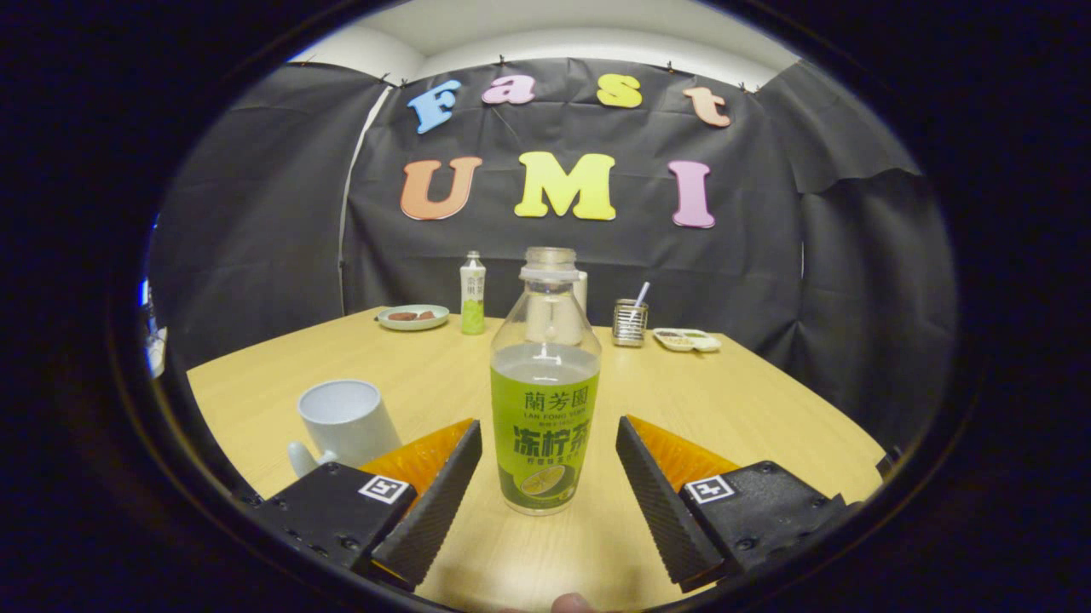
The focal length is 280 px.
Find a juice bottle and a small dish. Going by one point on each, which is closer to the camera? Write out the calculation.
Juice bottle: pixel (547, 350), depth ≈ 12.8 cm
Small dish: pixel (418, 324), depth ≈ 59.0 cm
Compare the depths: 12.8 < 59.0
Answer: juice bottle
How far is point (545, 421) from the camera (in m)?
0.125
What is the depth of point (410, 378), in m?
0.356
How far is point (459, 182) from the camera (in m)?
0.857
